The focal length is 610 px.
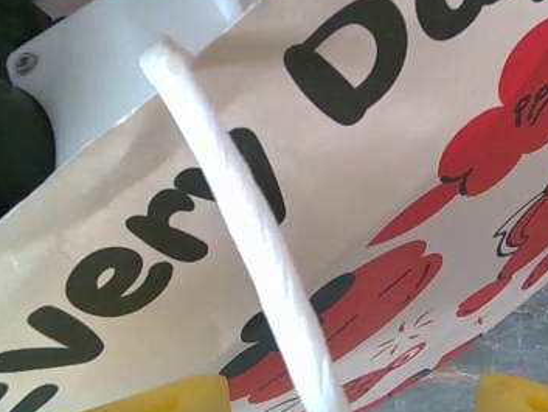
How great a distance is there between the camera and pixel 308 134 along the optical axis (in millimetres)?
106

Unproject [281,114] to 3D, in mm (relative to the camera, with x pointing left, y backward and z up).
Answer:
(-1, -100, 15)

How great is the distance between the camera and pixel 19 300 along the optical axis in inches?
3.96

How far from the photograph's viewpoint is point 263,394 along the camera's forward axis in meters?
0.16

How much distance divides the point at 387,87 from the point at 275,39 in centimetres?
2.7

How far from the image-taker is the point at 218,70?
3.48 inches

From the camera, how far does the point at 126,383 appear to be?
0.13 metres

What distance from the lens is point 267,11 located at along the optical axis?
0.277 feet

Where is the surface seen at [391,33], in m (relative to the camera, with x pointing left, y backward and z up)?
(-0.020, -0.098, 0.029)

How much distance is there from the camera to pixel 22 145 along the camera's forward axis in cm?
13.0

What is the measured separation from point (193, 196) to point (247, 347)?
0.05 m

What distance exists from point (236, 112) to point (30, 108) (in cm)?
6.3

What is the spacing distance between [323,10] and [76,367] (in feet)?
0.26

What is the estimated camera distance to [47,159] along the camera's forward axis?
138 mm

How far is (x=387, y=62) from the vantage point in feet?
0.34

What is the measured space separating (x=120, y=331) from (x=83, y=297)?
0.01 m

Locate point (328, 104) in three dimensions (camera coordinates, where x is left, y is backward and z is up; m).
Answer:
(-0.009, -0.104, 0.018)
